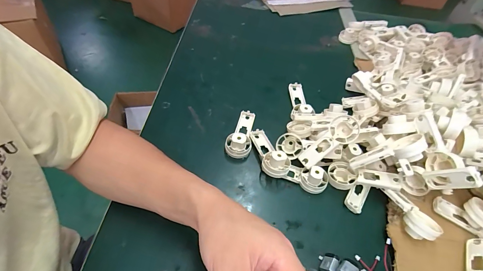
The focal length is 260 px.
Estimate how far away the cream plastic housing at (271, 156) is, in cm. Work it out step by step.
Endpoints: (249, 135), (287, 174)
True size ≈ 8.0 cm
Apparent size = √((287 - 249)² + (174 - 135)²) = 54 px
Depth = focal length · true size / apparent size = 260 · 8.0 / 54 = 38.5 cm
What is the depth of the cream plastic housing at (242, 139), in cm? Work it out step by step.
Endpoints: (254, 113), (232, 157)
True size ≈ 7.9 cm
Apparent size = √((254 - 232)² + (157 - 113)²) = 49 px
Depth = focal length · true size / apparent size = 260 · 7.9 / 49 = 41.9 cm
